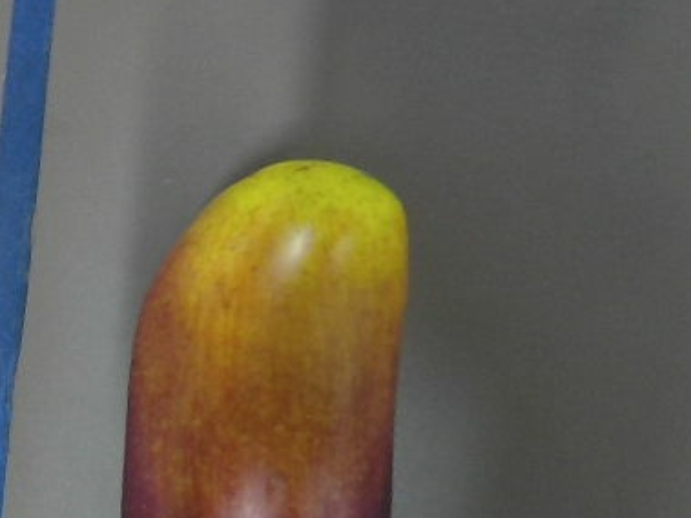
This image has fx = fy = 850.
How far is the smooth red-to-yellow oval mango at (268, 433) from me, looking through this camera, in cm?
16.9 cm
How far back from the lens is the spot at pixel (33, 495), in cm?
22.2 cm
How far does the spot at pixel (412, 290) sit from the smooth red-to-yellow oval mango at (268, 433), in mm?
63 mm
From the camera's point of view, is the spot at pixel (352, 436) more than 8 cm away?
Yes
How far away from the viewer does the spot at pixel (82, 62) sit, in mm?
214 mm
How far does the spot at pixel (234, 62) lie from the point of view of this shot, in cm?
21.3 cm
